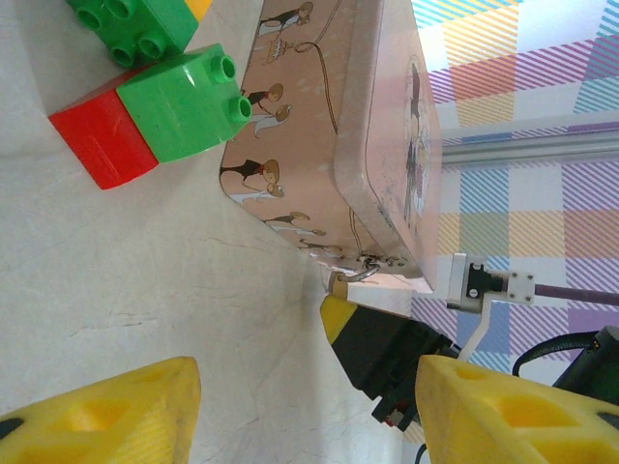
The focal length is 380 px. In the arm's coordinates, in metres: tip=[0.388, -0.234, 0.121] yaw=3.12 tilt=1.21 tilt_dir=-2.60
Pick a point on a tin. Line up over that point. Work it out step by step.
Tin: at (319, 145)
Where the gripper would land: (51, 341)
Gap right in the image: about 0.086 m
Gap up in the image: about 0.085 m
Image right, in the arm's axes = (cos(yaw), sin(yaw)) = (cos(3.12), sin(3.12)) = (-1.000, 0.022)
Image up, in the arm's axes = (-sin(yaw), cos(yaw)) = (-0.022, -1.000)
Move = gap right * image right + gap up * image up = 0.086 * (-1.000, 0.022) + 0.085 * (-0.022, -1.000) = (-0.088, -0.083) m
Goal = tip + move = (0.388, -0.234) + (-0.088, -0.083) = (0.300, -0.317) m
Length of the move = sqrt((-0.088)^2 + (-0.083)^2) = 0.121 m
Already lined up (within 0.02 m)? 0.121 >= 0.02, so no
